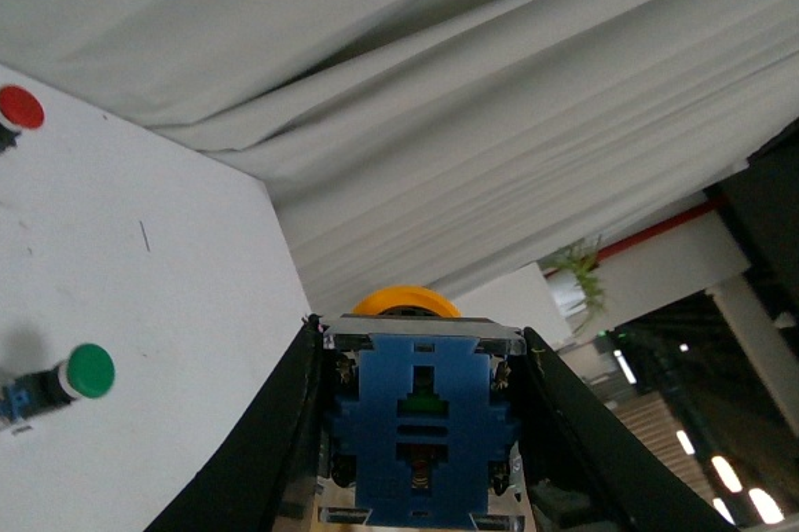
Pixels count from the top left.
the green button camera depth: 14 inches
